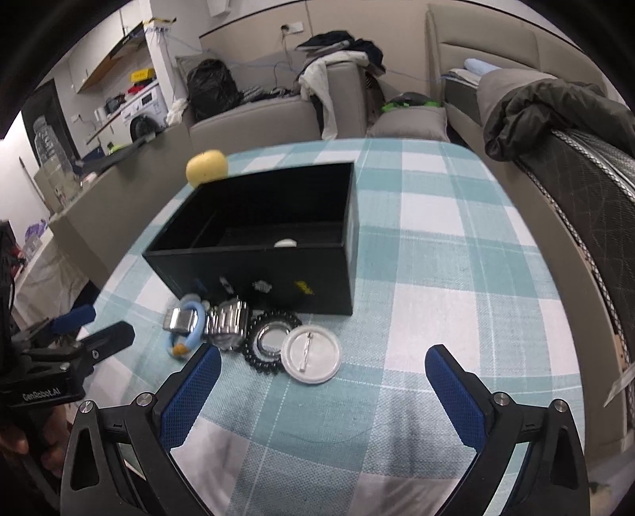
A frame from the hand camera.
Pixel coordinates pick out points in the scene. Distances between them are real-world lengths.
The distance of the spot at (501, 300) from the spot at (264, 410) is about 8.1 inches.
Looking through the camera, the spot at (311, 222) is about 10.4 inches away.
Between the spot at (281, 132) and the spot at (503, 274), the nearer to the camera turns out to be the spot at (503, 274).
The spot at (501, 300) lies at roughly 6.7 inches from the camera.
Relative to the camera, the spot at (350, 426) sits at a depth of 5.2 inches.
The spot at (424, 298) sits 7.3 inches from the camera.
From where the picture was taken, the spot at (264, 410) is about 5.7 inches away.
